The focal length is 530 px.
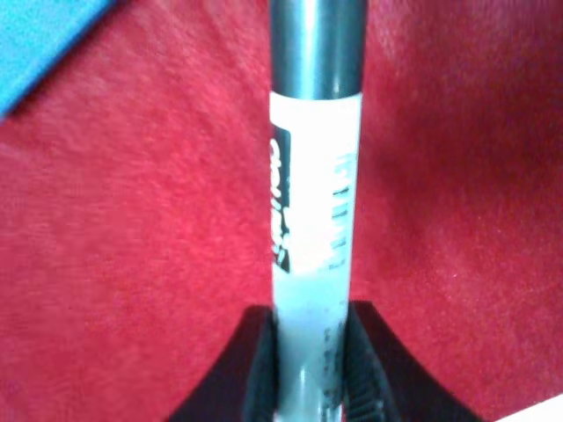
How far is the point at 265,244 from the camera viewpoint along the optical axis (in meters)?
0.202

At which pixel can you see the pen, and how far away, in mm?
[312, 202], 92 mm

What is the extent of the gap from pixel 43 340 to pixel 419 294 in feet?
0.496

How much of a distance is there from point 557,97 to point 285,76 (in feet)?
0.449

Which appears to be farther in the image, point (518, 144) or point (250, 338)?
point (518, 144)

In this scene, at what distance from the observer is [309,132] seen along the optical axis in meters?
0.088

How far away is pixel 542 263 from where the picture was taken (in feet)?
0.672

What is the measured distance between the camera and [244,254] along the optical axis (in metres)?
0.203

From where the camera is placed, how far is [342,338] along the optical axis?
0.108 meters

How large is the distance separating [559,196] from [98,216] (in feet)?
0.550

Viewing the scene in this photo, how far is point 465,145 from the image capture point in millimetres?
190

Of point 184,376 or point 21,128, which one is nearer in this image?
point 21,128

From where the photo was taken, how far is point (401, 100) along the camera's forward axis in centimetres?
18.3

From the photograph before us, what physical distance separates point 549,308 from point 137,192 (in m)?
0.164

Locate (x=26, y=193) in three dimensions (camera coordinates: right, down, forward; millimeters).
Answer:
(-90, -5, 193)

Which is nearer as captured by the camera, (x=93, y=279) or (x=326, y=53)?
(x=326, y=53)

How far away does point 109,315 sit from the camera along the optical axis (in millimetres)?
214

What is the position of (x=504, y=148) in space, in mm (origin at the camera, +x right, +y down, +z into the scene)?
(79, -21, 191)

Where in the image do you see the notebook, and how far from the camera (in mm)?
(40, 36), 166 mm
